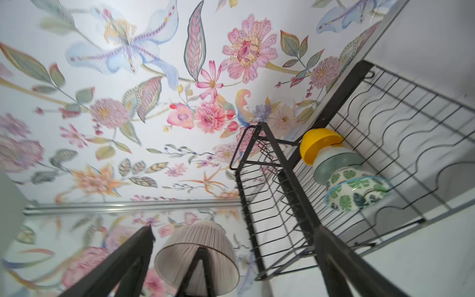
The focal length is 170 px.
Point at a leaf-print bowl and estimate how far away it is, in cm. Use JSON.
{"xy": [355, 189], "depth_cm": 32.7}
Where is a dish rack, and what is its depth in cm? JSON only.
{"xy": [409, 129], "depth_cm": 32.3}
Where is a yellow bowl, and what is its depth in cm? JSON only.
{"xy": [319, 138], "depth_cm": 42.0}
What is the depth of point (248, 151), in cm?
48.5
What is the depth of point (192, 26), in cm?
36.9
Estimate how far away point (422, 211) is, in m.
0.30
